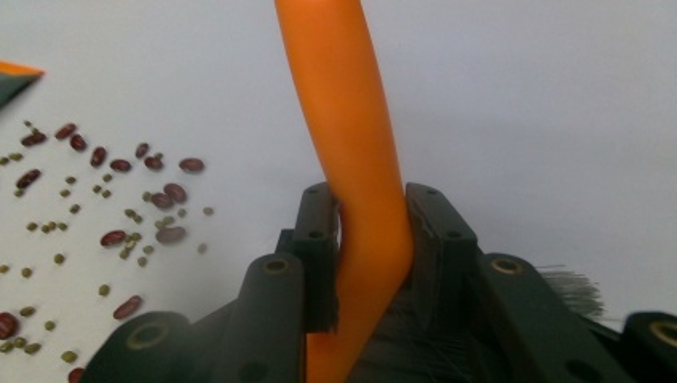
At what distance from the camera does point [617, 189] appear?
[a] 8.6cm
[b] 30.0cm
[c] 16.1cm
[c]
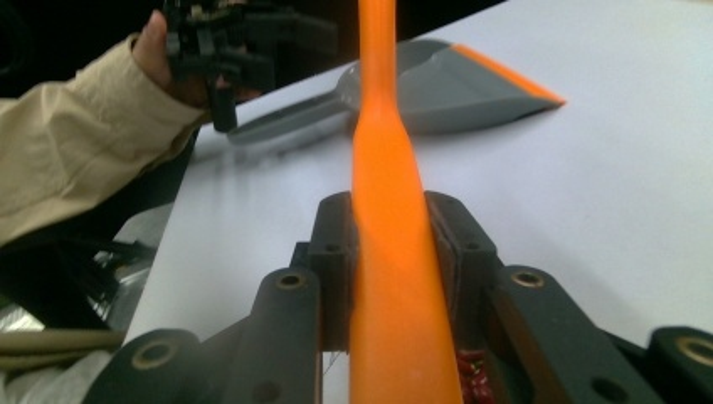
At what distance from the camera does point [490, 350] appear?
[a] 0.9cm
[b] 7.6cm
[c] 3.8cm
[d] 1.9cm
[b]
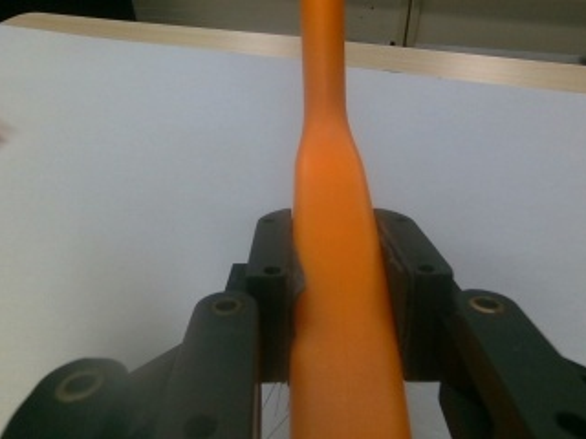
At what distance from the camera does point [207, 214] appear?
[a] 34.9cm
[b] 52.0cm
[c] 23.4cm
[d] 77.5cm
[c]
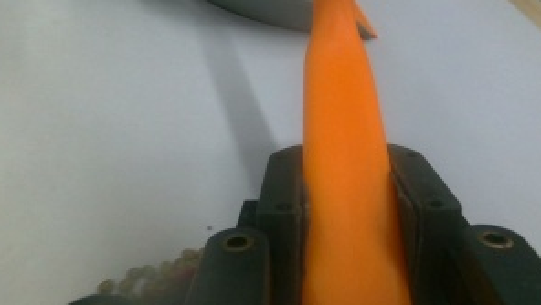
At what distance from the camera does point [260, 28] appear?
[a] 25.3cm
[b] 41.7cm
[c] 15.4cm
[a]
